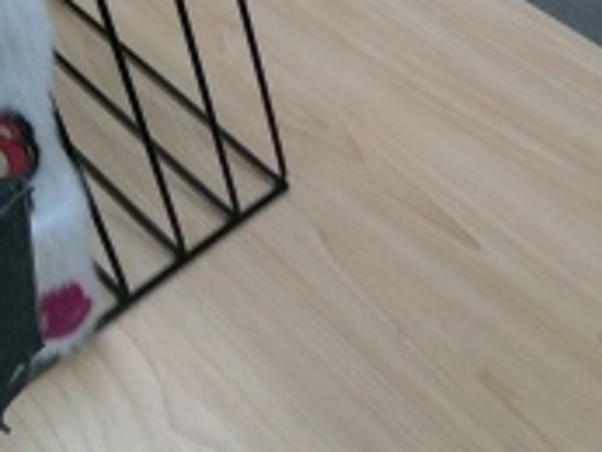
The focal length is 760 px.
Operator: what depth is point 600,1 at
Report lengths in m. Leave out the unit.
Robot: 1.525
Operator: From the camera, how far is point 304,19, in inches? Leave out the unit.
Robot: 17.0
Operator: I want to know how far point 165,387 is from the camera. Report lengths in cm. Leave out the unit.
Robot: 29.4
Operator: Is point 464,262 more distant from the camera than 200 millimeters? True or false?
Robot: True.
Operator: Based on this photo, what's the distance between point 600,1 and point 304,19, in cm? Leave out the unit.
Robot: 129.5
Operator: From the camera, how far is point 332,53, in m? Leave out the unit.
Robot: 0.418
